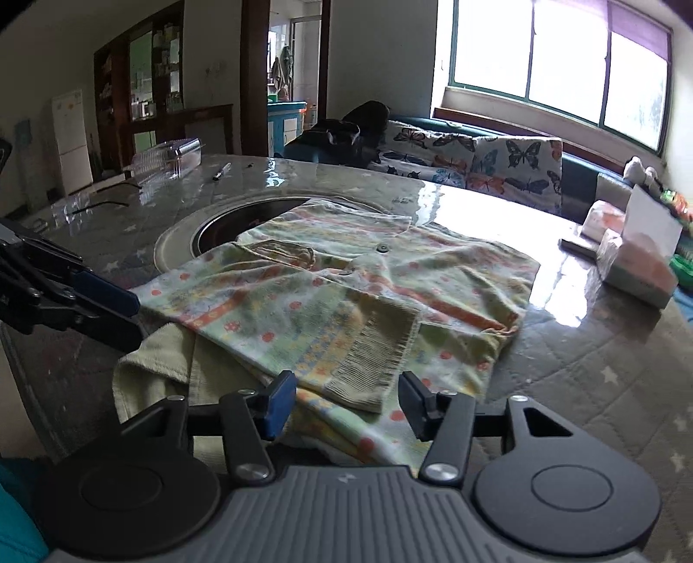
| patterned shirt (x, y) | (347, 277) |
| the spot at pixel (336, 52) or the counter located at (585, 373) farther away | the spot at pixel (336, 52) |
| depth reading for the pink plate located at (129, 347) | not visible |
